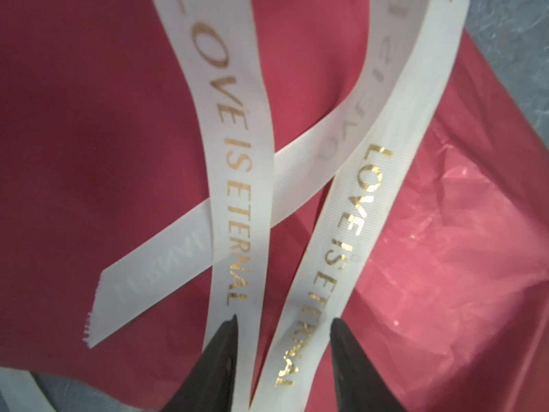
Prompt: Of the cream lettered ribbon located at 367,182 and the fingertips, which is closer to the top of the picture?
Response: the cream lettered ribbon located at 367,182

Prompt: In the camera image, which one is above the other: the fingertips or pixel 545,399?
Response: the fingertips

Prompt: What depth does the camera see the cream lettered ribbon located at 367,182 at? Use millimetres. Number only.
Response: 90

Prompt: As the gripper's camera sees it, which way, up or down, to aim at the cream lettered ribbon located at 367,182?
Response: up

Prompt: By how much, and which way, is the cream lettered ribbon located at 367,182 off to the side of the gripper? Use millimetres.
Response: right: 35

